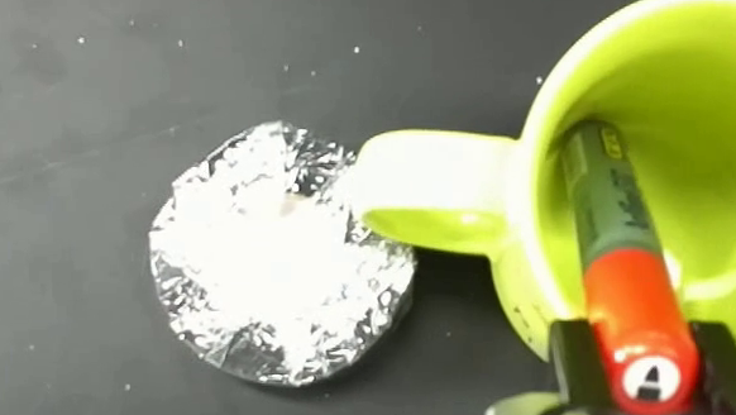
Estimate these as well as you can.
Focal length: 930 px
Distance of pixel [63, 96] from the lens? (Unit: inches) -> 11.5 in.
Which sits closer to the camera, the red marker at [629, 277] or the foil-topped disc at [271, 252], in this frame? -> The red marker.
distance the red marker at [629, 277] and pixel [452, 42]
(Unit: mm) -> 142 mm.
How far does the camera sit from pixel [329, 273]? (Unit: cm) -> 25.9 cm.
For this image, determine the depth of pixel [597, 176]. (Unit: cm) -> 20.1 cm.
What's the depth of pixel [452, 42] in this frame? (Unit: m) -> 0.288 m.
